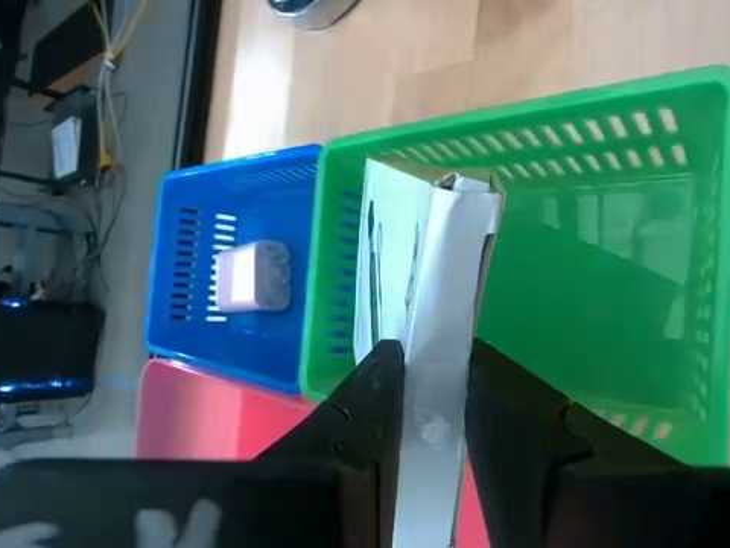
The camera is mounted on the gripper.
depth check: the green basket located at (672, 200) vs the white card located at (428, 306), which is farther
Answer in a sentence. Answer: In this photo, of the green basket located at (672, 200) and the white card located at (428, 306), the more distant one is the green basket.
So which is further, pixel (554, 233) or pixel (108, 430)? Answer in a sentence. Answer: Between pixel (554, 233) and pixel (108, 430), the greater distance from the camera belongs to pixel (108, 430).
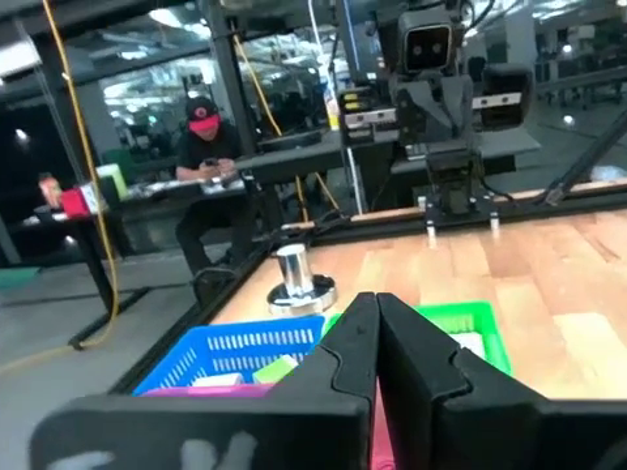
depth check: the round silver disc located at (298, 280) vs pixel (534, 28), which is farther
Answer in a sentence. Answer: In this photo, of the round silver disc located at (298, 280) and pixel (534, 28), the more distant one is pixel (534, 28).
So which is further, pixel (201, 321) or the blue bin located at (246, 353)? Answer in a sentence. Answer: Between pixel (201, 321) and the blue bin located at (246, 353), the greater distance from the camera belongs to pixel (201, 321).
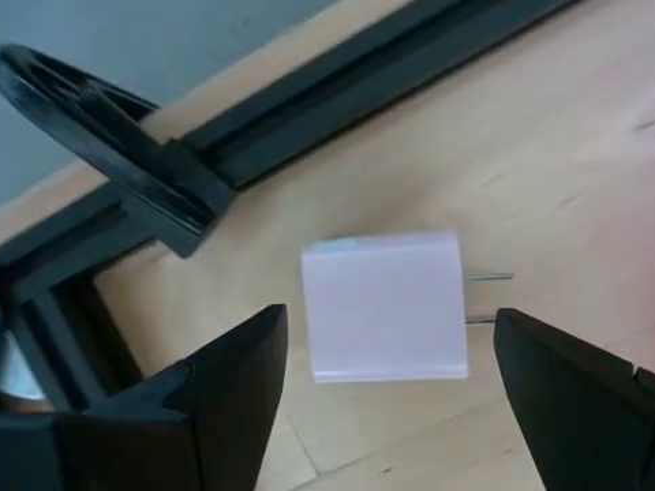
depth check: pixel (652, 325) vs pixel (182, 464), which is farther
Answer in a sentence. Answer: In this photo, of pixel (652, 325) and pixel (182, 464), the more distant one is pixel (652, 325).
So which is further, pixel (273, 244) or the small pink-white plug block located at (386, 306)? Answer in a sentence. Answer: Between pixel (273, 244) and the small pink-white plug block located at (386, 306), the greater distance from the camera belongs to pixel (273, 244).
